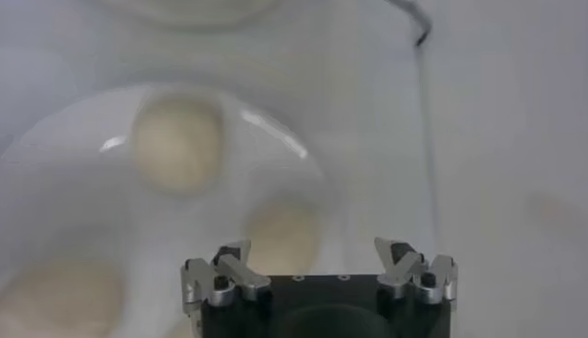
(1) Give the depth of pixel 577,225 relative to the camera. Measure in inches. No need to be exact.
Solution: 12 inches
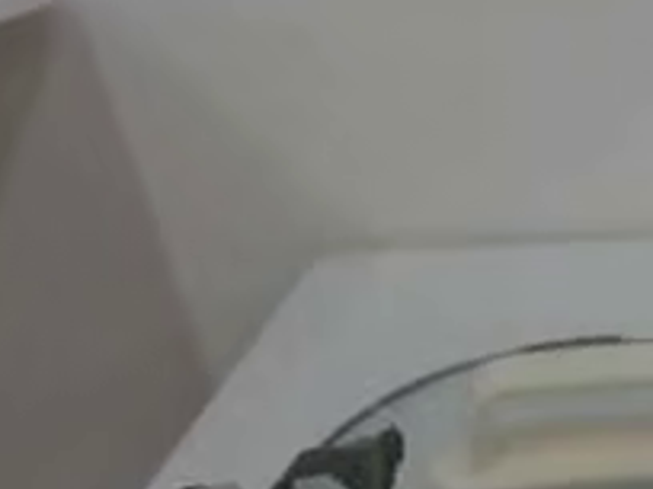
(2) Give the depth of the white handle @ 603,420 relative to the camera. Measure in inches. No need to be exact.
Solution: 16 inches
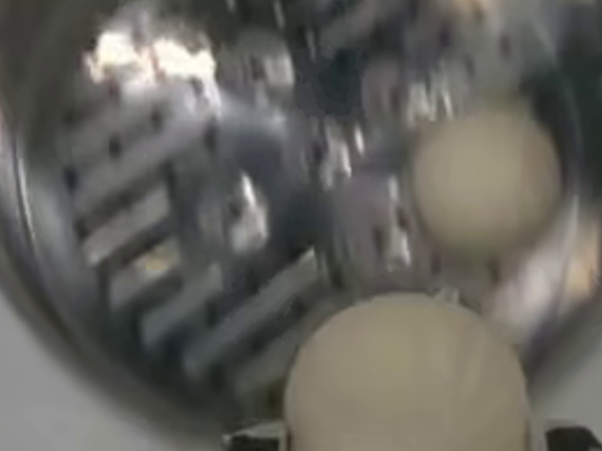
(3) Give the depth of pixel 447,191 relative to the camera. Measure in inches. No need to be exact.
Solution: 14 inches
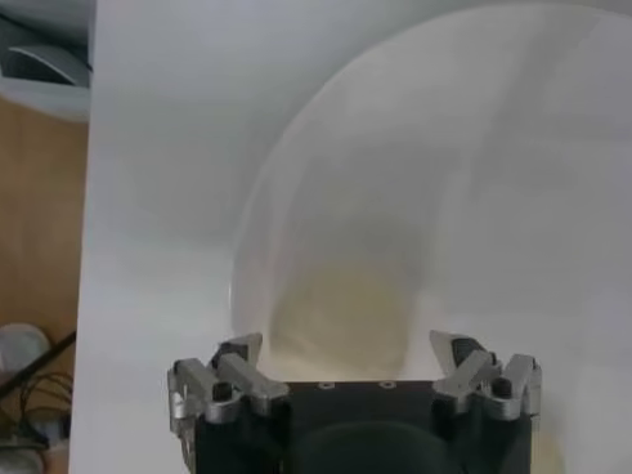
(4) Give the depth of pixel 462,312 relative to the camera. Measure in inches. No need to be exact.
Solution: 10 inches
